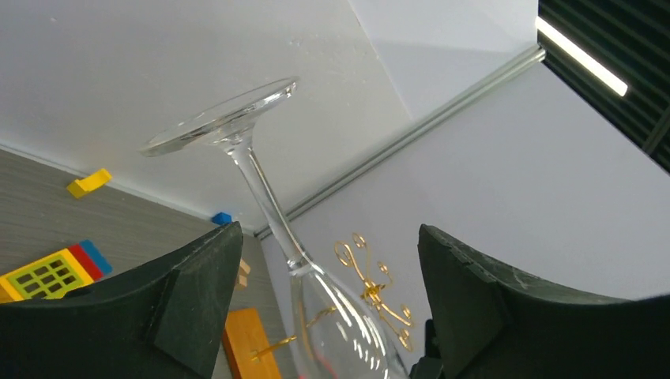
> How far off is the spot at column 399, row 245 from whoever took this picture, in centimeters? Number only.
88.5
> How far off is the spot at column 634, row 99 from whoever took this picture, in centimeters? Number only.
246.4
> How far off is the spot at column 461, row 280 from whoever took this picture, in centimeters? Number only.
10.5
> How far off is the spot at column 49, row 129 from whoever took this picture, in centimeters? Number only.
56.5
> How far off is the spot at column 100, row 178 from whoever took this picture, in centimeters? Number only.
64.5
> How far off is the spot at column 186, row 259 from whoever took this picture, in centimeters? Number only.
10.2
